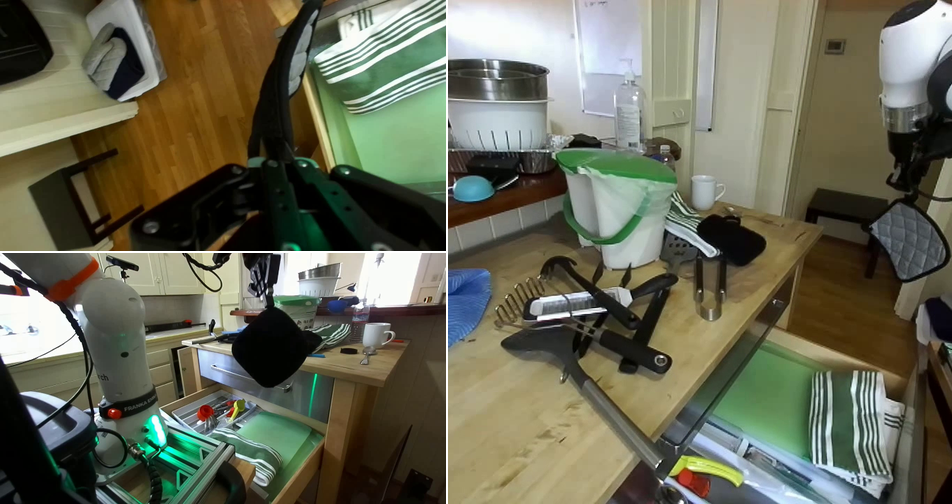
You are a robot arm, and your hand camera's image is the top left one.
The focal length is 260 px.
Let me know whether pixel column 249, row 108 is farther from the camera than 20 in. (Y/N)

Y.

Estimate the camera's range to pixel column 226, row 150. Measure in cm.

162.6 cm.

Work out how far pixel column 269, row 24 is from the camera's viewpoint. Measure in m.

1.305 m.

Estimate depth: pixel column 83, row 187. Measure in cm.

247.0 cm.

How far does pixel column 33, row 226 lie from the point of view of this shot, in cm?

212.5 cm.

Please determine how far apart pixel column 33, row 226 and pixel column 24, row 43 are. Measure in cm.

159.9 cm.

